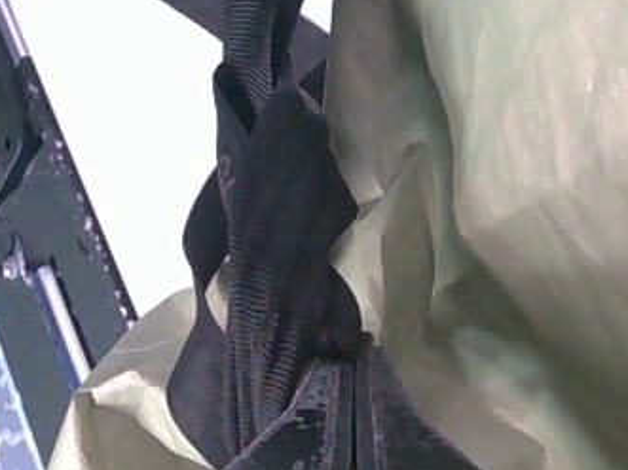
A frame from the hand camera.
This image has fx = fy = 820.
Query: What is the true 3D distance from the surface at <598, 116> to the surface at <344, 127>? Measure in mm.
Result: 50 mm.
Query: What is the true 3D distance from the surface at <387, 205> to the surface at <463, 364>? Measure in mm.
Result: 33 mm.
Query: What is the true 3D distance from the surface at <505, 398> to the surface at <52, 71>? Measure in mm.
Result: 303 mm.
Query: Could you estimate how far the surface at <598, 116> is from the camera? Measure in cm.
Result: 12.8 cm.
